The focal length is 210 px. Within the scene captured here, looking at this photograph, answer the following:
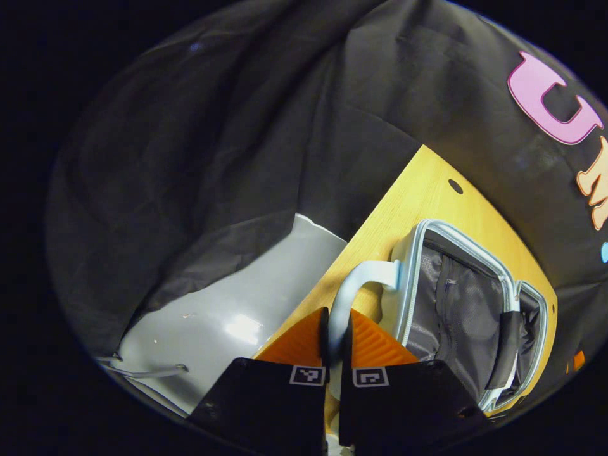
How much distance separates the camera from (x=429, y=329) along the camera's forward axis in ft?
0.488

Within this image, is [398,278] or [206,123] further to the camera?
[206,123]

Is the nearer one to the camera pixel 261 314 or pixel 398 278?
pixel 398 278

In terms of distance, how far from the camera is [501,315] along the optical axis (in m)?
0.157

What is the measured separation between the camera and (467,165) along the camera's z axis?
451mm

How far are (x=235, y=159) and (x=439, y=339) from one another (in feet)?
1.889

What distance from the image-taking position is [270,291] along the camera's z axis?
849mm

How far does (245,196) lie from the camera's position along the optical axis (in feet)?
2.108

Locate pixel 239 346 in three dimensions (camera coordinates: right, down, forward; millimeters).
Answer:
(-299, 547, 684)

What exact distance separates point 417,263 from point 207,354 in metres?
0.900

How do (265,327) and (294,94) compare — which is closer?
(294,94)

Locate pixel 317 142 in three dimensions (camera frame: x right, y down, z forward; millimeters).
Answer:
(38, -352, 679)

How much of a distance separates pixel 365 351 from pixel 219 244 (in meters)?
0.726

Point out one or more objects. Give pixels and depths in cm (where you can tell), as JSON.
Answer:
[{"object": "grey floor", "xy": [234, 316], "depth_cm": 75.0}, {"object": "dark strap", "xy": [505, 345]}, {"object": "light wooden table", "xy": [417, 190], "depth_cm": 34.9}, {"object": "small pale blue hard-shell suitcase", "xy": [406, 272], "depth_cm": 15.6}, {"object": "black cloth wall", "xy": [240, 145], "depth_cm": 45.7}]

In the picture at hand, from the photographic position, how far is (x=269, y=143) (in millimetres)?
536

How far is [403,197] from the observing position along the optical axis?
0.319 m

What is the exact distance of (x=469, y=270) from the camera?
0.198 m

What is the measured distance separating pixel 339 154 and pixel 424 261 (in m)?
0.603
